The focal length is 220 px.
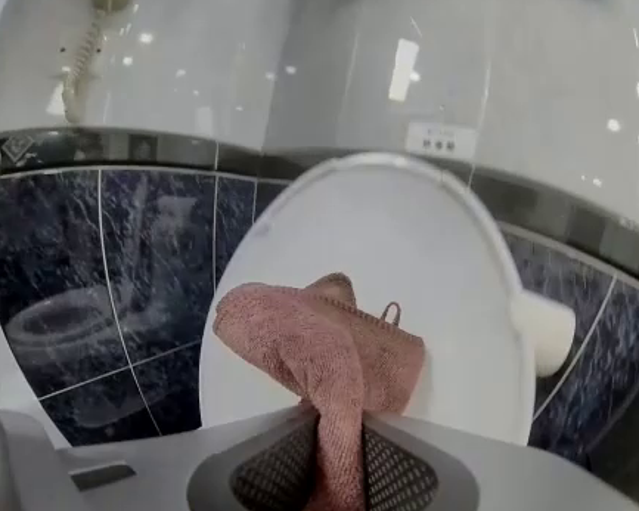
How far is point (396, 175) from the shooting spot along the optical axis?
15.0 cm

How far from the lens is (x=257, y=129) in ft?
1.64

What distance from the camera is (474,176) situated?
0.25 m

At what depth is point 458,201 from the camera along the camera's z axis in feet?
0.40

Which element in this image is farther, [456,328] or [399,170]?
[399,170]

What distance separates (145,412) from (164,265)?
0.40 metres

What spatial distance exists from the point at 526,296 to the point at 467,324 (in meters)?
0.16

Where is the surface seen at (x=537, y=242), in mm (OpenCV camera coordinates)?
(270, -27, 208)

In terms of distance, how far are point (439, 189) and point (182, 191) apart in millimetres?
461

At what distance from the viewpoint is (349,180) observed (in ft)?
0.57

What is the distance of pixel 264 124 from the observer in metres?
0.51

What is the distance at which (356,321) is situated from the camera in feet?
0.37

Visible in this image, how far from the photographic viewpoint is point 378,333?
0.365 ft

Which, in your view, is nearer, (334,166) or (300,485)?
(300,485)

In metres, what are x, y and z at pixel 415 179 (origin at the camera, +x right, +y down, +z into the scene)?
(0.063, -0.053, 0.141)

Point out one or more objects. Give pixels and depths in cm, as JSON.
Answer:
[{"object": "toilet lid", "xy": [369, 296], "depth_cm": 16.2}, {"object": "cloth", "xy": [326, 398], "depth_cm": 8.4}]

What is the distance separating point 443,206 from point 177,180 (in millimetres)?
466

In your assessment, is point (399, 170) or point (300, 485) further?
point (399, 170)
